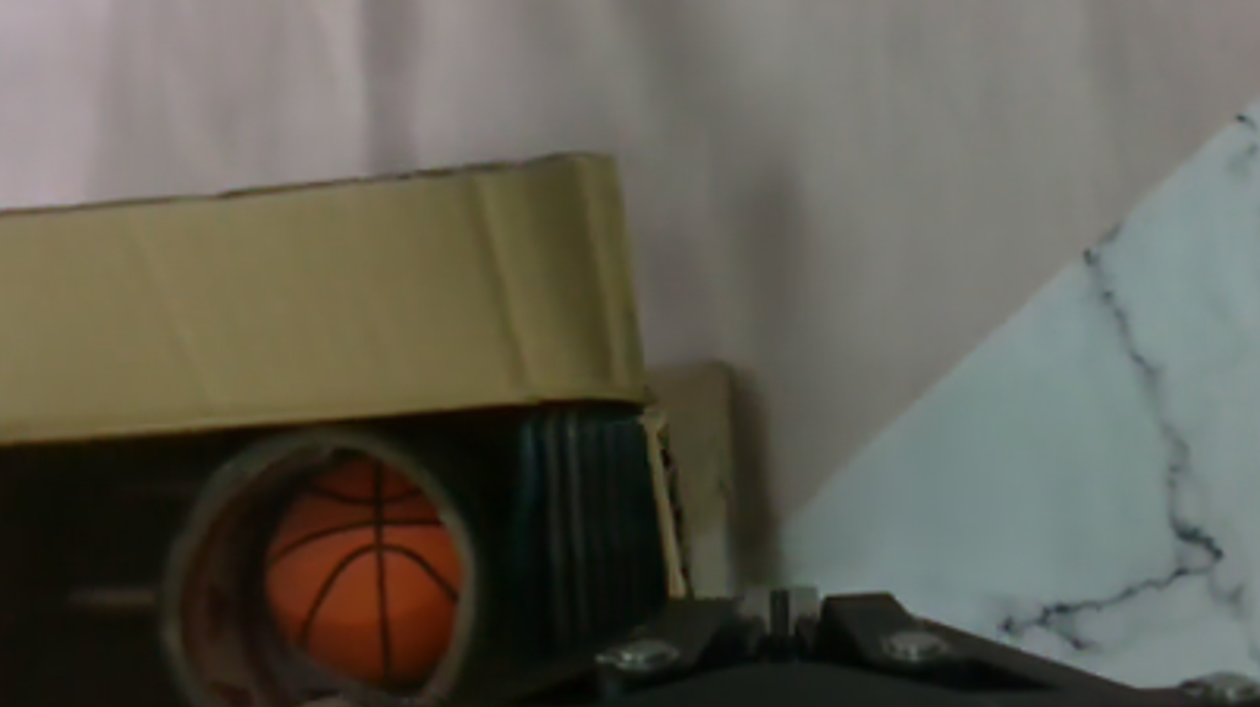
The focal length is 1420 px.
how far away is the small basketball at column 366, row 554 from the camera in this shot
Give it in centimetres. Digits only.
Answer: 37.2
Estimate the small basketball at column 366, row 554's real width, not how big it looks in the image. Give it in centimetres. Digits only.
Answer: 5.5
